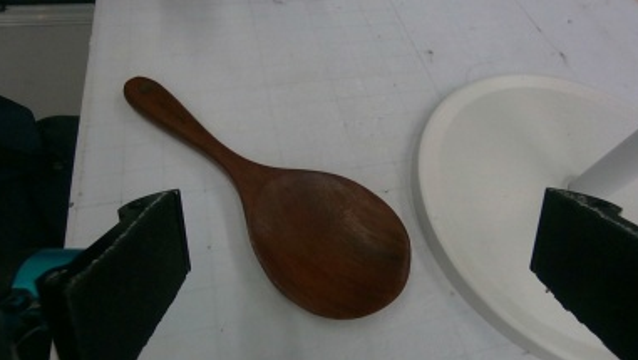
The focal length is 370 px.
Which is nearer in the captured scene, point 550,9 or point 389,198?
point 389,198

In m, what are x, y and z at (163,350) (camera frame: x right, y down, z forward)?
(-0.072, 0.080, 0.167)

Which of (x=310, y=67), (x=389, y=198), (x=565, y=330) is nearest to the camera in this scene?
(x=565, y=330)

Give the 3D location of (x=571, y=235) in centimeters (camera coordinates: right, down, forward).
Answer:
(5.6, 1.2, 8.0)

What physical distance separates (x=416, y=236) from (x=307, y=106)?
11.5cm

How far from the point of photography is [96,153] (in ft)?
0.733

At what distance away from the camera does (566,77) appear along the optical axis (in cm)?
29.4

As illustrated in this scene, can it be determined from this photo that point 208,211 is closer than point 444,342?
No

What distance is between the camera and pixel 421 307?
0.618 feet

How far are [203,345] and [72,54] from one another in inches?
52.24

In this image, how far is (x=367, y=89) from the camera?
0.878 ft

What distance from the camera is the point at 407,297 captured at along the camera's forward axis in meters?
0.191

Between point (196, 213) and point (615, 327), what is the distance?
0.187 m

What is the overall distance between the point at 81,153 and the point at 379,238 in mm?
187

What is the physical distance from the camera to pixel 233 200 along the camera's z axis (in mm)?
212

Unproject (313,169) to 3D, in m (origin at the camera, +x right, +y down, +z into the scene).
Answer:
(-0.003, -0.006, 0.226)

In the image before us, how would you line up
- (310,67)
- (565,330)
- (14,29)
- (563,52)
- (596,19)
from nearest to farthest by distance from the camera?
(565,330), (310,67), (563,52), (596,19), (14,29)

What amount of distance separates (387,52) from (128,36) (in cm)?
20.0

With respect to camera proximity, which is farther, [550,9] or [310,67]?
[550,9]

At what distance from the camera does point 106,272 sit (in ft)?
0.202

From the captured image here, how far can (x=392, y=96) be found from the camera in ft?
0.874

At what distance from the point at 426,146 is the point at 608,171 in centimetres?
9.8

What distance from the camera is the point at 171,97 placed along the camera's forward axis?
235 millimetres
